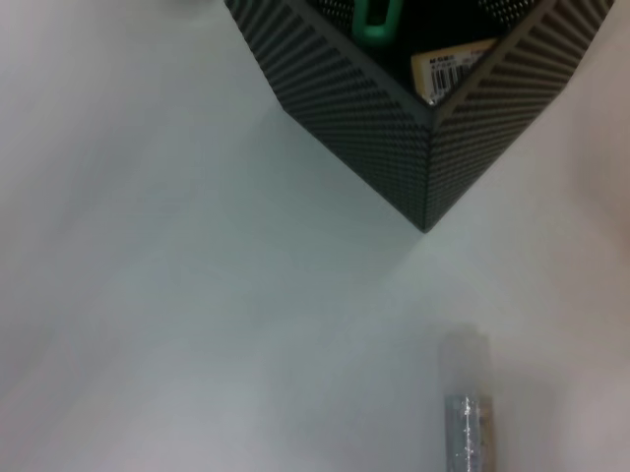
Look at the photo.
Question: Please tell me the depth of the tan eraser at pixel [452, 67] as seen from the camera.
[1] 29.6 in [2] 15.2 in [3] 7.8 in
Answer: 3

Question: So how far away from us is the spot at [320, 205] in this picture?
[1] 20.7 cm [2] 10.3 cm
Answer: 1

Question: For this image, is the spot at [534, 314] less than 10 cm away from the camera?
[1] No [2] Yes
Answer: 1

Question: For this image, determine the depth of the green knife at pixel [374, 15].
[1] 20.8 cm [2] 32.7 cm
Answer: 1

